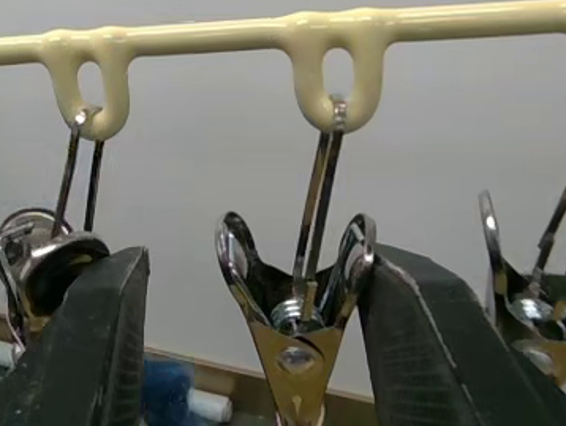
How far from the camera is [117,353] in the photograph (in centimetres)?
7.1

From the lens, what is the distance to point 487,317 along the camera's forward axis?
0.261 feet

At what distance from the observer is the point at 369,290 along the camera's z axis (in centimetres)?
10.2

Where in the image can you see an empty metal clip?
(298, 366)

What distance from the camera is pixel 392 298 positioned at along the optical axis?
0.294ft

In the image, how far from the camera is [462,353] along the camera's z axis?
2.87 inches

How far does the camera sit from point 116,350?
71 millimetres

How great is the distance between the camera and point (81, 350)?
2.70 inches

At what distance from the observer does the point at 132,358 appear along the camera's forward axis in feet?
0.261
